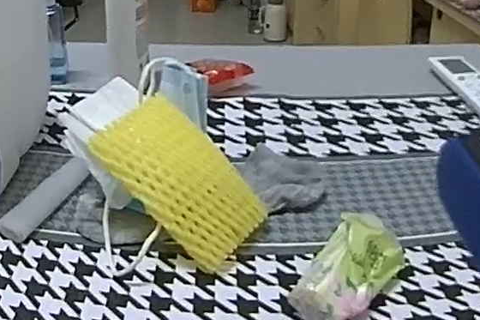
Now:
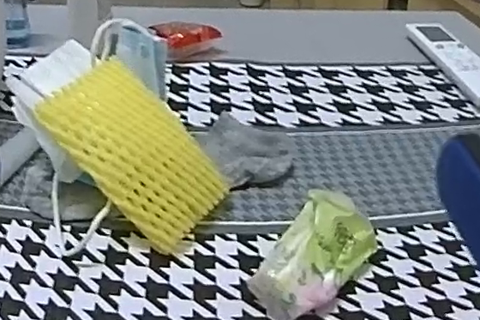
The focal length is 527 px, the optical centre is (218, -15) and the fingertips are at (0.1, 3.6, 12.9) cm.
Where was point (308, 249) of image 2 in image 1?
[343, 265]
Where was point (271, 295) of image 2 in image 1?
[309, 307]
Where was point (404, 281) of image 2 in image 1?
[430, 294]
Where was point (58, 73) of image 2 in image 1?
[107, 108]
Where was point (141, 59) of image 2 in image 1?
[184, 95]
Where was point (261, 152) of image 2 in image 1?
[296, 180]
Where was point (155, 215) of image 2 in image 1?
[201, 238]
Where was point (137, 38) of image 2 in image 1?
[180, 75]
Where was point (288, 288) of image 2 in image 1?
[326, 299]
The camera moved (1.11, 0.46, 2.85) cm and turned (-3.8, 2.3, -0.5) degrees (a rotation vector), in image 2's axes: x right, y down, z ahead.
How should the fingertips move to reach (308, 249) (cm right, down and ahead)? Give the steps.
Same point in image 1: (343, 265)
Lens distortion: too large to triangulate
Estimated depth ≈ 23.4 cm
Right of the camera ≈ 4.4 cm
Down from the camera ≈ 13.1 cm
From the fingertips = (right, down, depth) - fingertips = (4.4, 13.1, 23.4) - (0.1, 3.6, 12.9) = (4.3, 9.5, 10.5) cm
If I closed now, would that point be between the fingertips? no
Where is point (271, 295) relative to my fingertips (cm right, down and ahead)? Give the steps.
Same point in image 1: (309, 307)
Lens distortion: too large to triangulate
Estimated depth ≈ 21.9 cm
Right of the camera ≈ 2.5 cm
Down from the camera ≈ 14.8 cm
From the fingertips = (right, down, depth) - fingertips = (2.5, 14.8, 21.9) - (0.1, 3.6, 12.9) = (2.4, 11.2, 9.0) cm
If I closed now, would that point be between the fingertips? no
